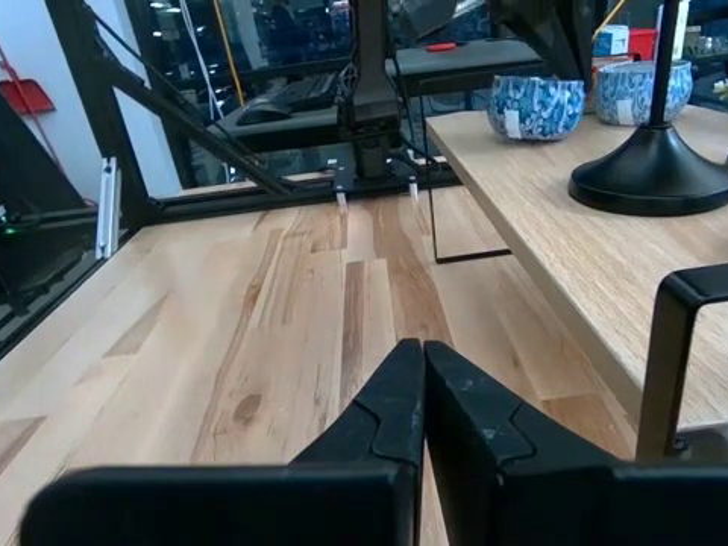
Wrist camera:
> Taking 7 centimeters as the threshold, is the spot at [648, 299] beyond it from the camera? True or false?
True.
